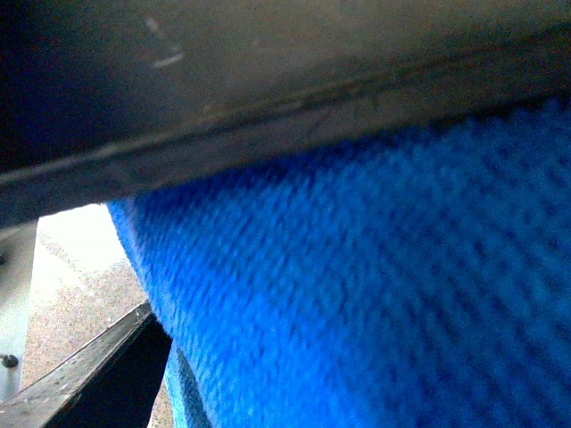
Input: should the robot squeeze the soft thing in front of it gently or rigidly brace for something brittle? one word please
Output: gently
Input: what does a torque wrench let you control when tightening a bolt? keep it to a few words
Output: how tight it gets
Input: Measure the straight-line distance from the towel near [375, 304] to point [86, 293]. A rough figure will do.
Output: 25 inches.
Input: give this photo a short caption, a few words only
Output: close-up of fuzzy blue fabric
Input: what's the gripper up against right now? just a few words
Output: a fuzzy blue cloth
